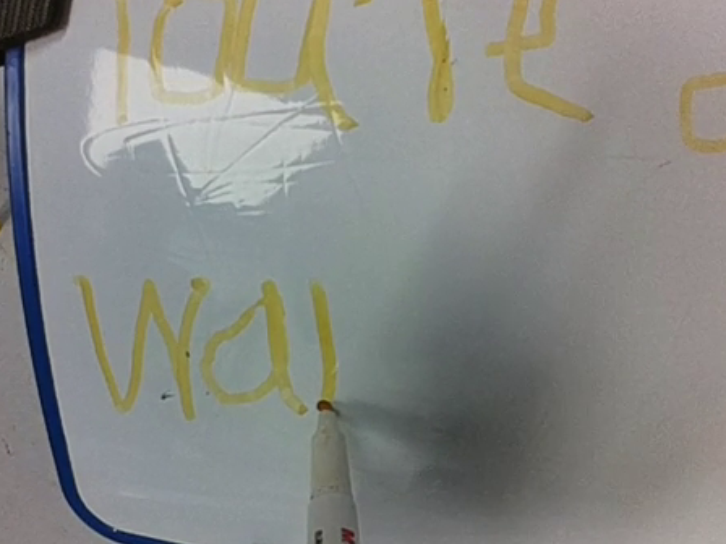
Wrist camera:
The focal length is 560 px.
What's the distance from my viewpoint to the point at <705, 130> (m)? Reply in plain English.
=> The camera sees the point at <705, 130> at a depth of 0.113 metres.
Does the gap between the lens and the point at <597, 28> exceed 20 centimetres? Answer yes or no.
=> No
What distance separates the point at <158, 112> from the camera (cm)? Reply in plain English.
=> The distance from the camera to the point at <158, 112> is 11.5 centimetres.
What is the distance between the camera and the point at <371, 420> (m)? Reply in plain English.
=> Measured from the camera, the point at <371, 420> is 0.141 metres away.
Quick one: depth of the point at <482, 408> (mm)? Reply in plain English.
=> The camera is separated from the point at <482, 408> by 140 millimetres.
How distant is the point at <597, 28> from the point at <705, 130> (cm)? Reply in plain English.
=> The point at <705, 130> and the point at <597, 28> sit about 3.6 centimetres from each other.
